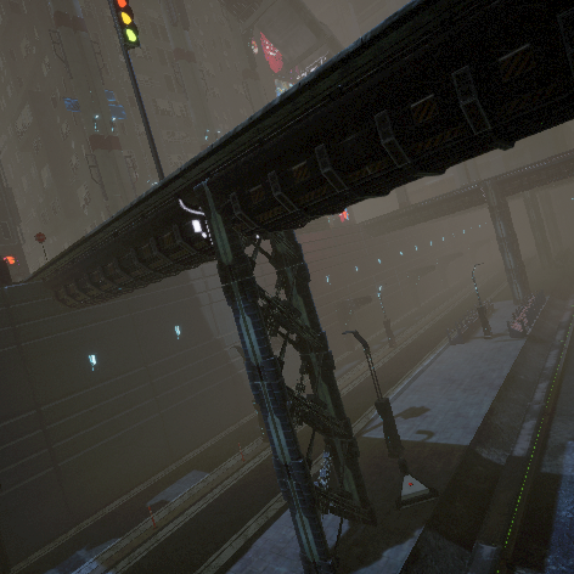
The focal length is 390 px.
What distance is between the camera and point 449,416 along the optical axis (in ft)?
64.9

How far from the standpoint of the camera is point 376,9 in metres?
67.9

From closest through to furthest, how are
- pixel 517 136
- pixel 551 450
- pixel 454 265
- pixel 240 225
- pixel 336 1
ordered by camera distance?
pixel 517 136
pixel 240 225
pixel 551 450
pixel 454 265
pixel 336 1

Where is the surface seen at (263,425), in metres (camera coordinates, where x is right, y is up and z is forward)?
(-1.40, -7.74, 21.59)

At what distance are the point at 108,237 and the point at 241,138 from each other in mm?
8365

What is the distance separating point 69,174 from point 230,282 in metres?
31.5

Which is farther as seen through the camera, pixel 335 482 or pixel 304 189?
pixel 335 482

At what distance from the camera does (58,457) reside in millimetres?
17389

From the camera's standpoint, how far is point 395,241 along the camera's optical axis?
2040 inches

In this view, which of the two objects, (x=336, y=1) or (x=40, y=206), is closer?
(x=40, y=206)

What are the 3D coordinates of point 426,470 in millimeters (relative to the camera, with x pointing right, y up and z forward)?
(5353, -7166, 15717)

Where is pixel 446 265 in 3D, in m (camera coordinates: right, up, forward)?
(23.49, 3.09, 60.98)

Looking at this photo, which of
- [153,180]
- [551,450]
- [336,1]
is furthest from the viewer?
[336,1]

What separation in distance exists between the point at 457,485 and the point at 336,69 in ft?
47.8

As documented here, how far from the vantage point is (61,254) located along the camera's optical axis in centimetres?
1459

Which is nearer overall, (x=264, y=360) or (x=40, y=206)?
(x=264, y=360)

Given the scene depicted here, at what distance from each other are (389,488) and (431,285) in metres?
47.4

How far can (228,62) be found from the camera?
1912 inches

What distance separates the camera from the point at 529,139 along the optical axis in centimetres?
5660

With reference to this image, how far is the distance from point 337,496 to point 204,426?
1425cm

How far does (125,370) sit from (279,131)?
56.8 ft

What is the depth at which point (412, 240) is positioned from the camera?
56251mm

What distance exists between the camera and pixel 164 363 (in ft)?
74.6
